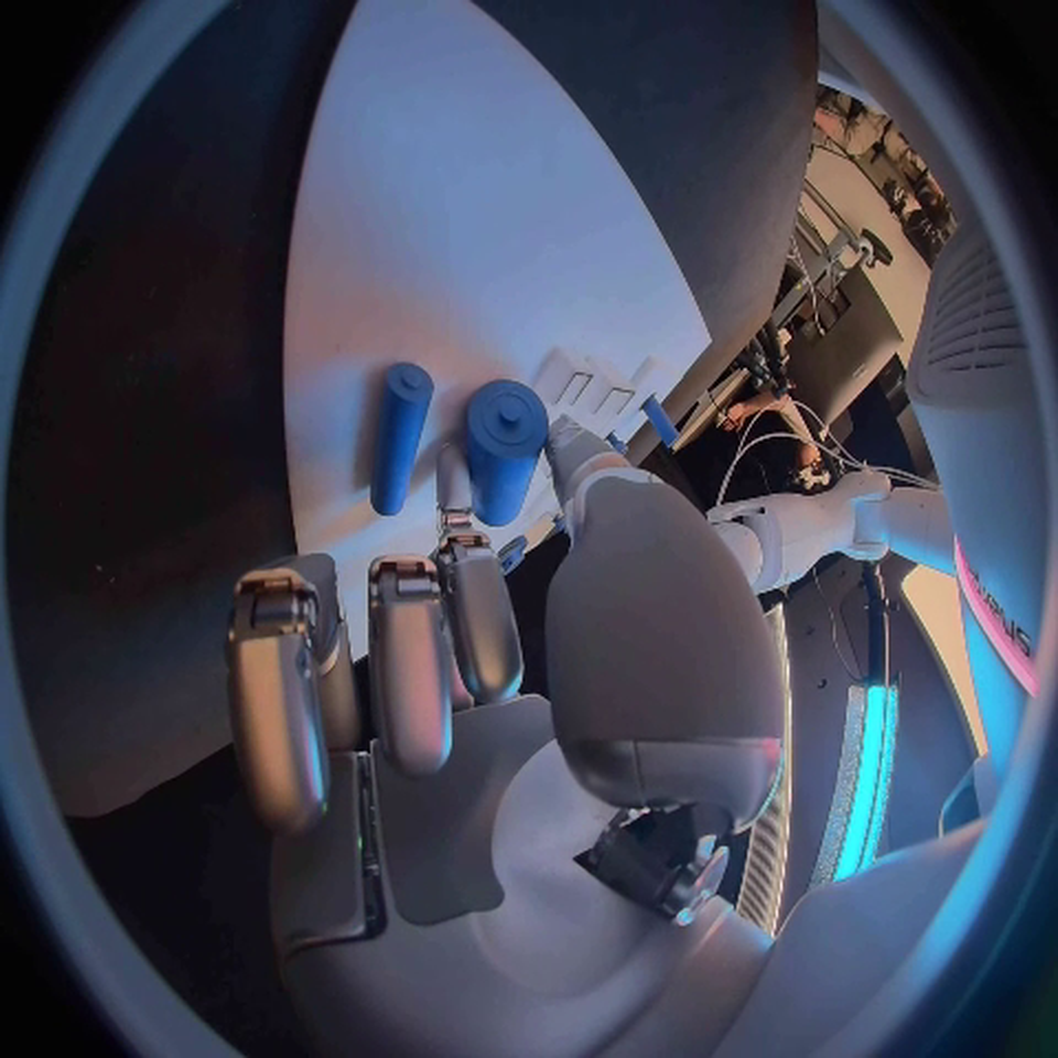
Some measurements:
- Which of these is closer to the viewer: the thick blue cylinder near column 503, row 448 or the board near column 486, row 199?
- The board.
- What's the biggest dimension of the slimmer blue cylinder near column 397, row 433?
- 0.048 meters.
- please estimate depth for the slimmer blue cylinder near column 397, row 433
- 0.081 meters.
